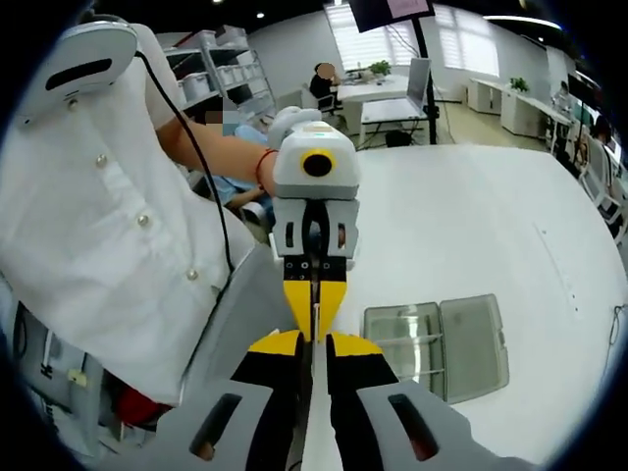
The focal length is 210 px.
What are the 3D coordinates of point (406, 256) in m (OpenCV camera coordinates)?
(0.184, 0.033, 0.385)

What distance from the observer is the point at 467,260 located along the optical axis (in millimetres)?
331

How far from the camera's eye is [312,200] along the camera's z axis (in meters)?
0.193

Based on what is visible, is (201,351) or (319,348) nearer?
(201,351)

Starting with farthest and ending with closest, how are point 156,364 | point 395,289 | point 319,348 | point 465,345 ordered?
point 395,289
point 319,348
point 465,345
point 156,364

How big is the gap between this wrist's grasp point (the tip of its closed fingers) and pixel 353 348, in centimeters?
4.2

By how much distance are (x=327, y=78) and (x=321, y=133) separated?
343.4 cm

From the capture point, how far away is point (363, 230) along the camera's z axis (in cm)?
46.3

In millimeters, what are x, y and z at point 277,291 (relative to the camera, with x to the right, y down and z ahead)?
(-61, 84, 328)

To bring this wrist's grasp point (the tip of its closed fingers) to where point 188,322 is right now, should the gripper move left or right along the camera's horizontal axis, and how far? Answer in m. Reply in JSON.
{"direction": "left", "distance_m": 0.144}

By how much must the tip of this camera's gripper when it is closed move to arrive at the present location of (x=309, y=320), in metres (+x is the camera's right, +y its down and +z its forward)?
(-0.008, -0.001, 0.025)

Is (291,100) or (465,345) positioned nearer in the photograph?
(465,345)

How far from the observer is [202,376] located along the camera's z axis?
0.193 metres

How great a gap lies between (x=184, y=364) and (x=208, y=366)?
3.5 centimetres

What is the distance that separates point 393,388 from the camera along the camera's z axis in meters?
0.055

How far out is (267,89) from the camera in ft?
8.579

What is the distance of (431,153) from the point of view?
0.610 metres

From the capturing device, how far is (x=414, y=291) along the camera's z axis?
0.331m

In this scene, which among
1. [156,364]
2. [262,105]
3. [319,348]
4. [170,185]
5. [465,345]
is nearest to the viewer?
[156,364]

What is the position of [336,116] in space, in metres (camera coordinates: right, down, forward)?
(0.402, -2.334, 3.396)

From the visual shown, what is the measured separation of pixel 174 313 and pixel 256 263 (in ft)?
0.489

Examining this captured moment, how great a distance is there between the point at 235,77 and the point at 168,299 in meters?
2.577

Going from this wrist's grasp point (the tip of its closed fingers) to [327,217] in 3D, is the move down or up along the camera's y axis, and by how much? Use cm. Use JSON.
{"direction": "up", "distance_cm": 8.3}

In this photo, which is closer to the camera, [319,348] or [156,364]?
[156,364]

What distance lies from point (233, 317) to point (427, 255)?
14.34 inches

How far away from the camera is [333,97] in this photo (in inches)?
106.43
